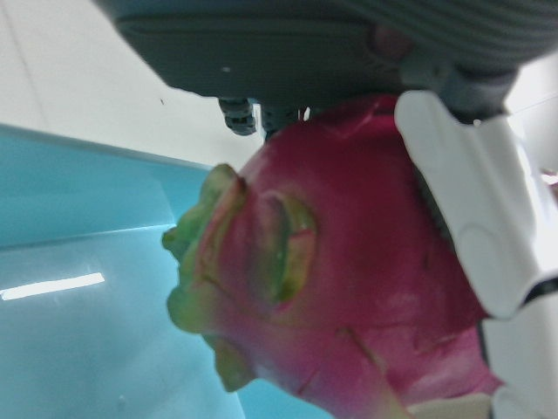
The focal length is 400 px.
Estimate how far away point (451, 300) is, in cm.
8.5
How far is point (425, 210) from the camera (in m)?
0.09
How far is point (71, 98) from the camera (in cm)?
31.9
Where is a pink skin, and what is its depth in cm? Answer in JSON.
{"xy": [375, 336], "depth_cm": 8.4}
